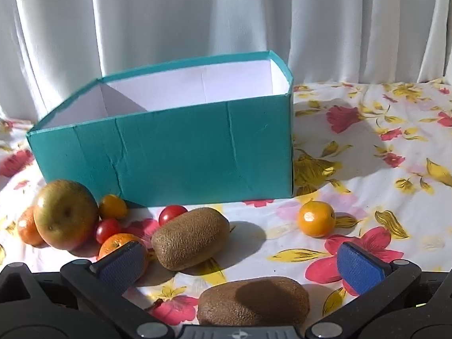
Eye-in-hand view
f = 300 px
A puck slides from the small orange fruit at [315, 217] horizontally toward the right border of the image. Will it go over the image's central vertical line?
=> no
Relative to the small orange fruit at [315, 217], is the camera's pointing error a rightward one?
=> no
